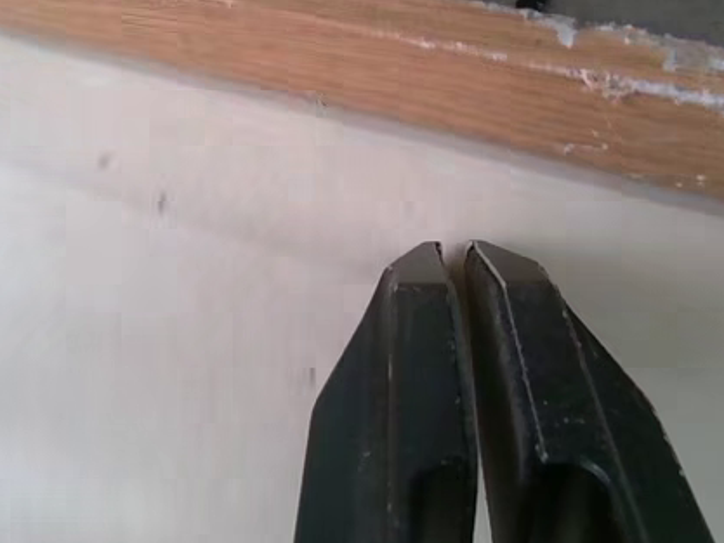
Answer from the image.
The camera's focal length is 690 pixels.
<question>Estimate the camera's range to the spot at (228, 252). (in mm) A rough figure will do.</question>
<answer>118 mm</answer>
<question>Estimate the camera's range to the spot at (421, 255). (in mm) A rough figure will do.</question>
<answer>92 mm</answer>
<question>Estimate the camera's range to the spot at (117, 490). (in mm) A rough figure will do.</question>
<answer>110 mm</answer>
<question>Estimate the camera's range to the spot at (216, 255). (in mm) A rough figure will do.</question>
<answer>118 mm</answer>
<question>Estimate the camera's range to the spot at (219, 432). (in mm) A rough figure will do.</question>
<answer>109 mm</answer>
